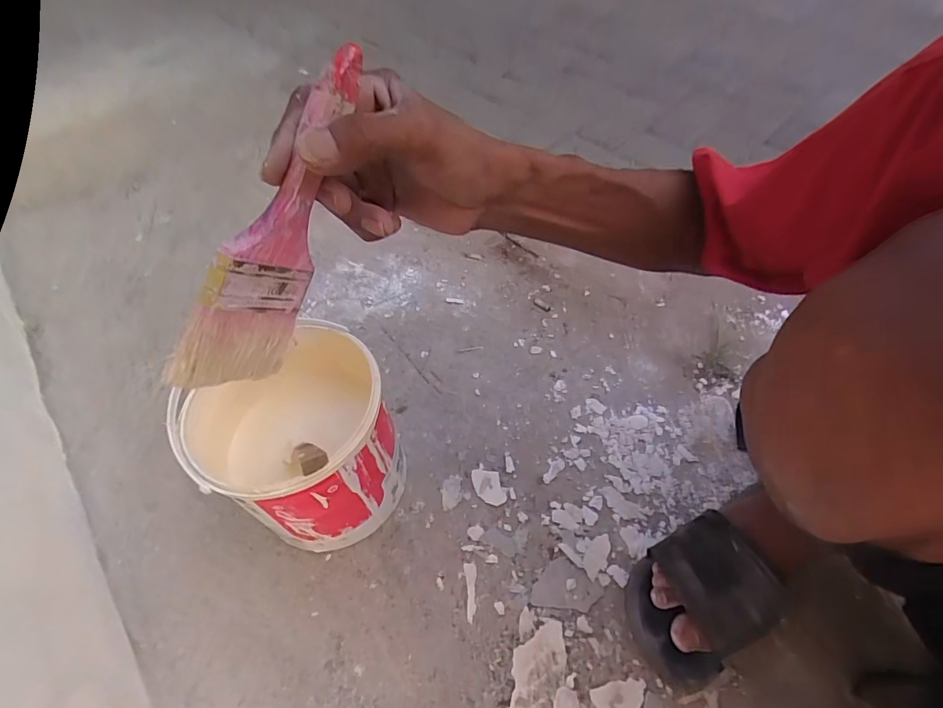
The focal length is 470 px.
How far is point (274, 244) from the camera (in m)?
0.230
